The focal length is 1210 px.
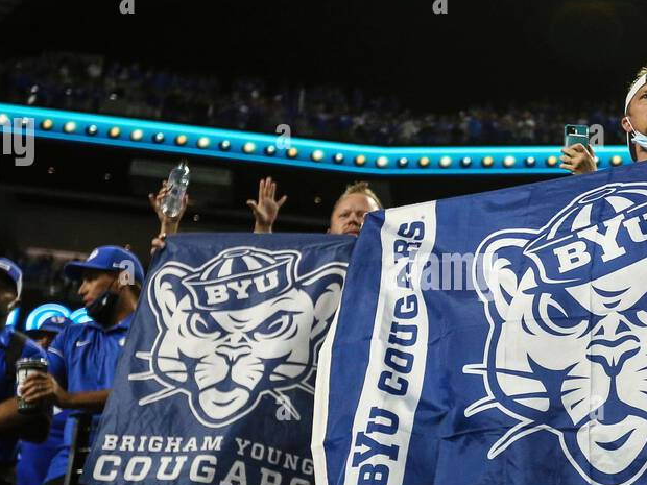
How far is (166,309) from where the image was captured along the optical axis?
4.66m

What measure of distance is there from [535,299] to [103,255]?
2.86 metres

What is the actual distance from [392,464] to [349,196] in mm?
2191

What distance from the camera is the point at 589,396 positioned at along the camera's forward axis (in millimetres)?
3449

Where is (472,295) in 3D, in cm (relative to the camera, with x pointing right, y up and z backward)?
(48, -17, -387)

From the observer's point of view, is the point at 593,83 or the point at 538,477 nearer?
the point at 538,477

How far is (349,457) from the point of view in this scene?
12.2ft

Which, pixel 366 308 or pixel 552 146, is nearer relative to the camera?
pixel 366 308

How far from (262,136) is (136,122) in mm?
2215

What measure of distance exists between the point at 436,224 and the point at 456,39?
19.6 metres

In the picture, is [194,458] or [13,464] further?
[13,464]

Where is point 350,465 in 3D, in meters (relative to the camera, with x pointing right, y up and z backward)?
(0.08, -0.69, -3.70)

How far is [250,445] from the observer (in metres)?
4.15

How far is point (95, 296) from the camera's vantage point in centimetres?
589

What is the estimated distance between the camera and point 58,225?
23699 millimetres

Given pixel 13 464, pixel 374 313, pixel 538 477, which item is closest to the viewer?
pixel 538 477

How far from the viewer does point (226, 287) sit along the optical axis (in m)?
4.61

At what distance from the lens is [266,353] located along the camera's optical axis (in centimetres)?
435

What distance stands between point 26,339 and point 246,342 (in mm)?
1809

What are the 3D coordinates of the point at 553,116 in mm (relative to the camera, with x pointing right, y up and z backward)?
(4064, 2237, -21321)

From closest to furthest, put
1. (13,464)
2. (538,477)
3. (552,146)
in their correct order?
(538,477)
(13,464)
(552,146)

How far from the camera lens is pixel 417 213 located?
421 centimetres

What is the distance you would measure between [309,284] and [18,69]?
19142 mm
